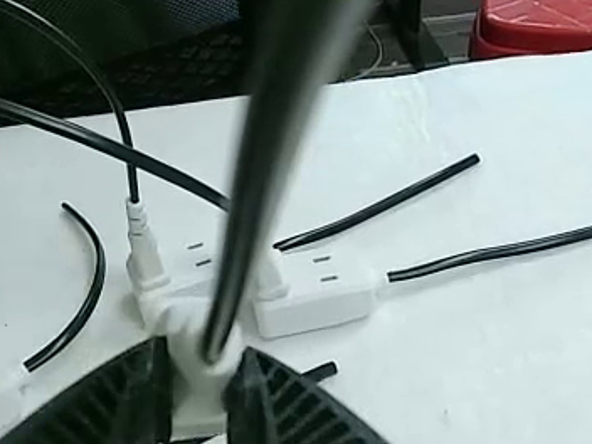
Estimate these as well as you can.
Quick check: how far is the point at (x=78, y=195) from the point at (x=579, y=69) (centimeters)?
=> I'd say 27.9 centimeters.
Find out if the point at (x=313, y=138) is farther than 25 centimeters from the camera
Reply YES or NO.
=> YES
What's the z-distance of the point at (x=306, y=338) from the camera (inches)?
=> 12.1 inches, roughly.
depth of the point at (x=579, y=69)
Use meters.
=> I'd say 0.438 meters.
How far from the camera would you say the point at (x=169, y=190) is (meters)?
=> It's about 0.386 meters away.
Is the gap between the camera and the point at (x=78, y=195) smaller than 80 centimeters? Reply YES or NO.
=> YES
